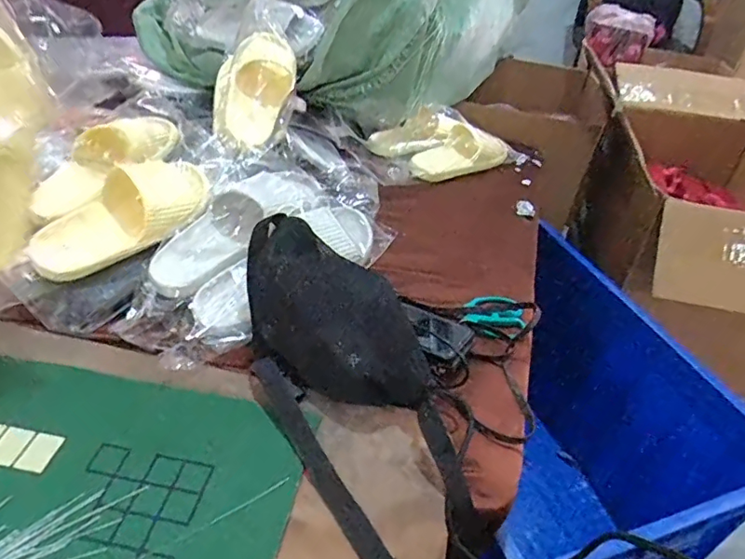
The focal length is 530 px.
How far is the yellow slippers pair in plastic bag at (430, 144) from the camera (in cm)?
110.0
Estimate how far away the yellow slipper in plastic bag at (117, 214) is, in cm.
68.8
